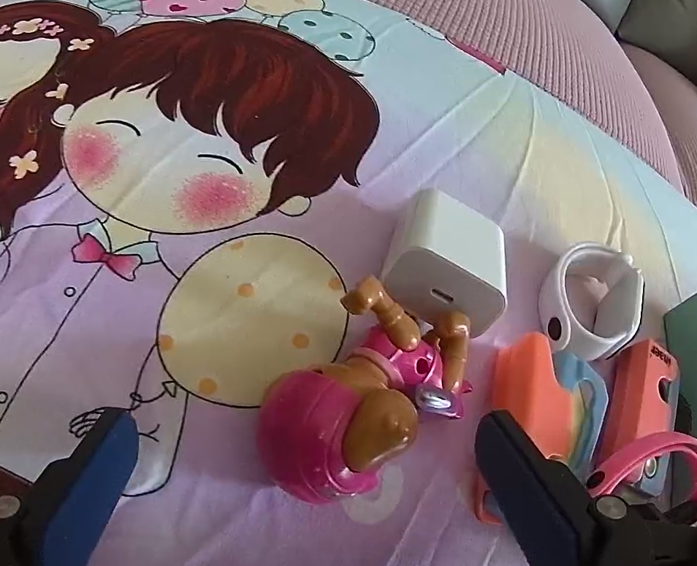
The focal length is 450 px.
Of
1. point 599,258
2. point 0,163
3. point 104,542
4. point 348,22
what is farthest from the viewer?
point 348,22

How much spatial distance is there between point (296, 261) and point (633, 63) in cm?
82.5

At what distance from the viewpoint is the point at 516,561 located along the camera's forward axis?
0.13 meters

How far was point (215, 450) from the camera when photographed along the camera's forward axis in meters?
0.12

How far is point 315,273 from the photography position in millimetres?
162

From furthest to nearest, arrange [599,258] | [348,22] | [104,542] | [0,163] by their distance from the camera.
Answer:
[348,22]
[599,258]
[0,163]
[104,542]

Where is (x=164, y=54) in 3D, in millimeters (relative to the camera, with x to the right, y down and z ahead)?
(-88, -114, 187)

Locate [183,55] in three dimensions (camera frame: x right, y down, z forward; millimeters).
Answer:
(-79, -114, 191)

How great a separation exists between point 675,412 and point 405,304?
0.15m

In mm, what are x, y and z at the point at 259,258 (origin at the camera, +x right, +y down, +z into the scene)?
(-32, -9, 158)

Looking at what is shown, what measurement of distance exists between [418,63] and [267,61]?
0.324ft

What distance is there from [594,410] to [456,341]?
72 mm

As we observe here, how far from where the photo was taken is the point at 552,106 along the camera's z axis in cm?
29.3

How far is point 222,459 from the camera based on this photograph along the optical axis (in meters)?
0.12

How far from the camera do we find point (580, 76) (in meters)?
0.37

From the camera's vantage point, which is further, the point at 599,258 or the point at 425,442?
the point at 599,258

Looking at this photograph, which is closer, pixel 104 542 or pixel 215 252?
pixel 104 542

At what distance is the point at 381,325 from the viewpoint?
0.443 ft

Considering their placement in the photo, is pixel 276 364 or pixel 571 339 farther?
pixel 571 339

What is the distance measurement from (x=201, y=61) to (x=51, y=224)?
10.9 cm

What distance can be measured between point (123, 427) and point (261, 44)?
202 millimetres

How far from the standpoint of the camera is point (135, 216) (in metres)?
0.15

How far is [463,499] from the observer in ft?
0.46
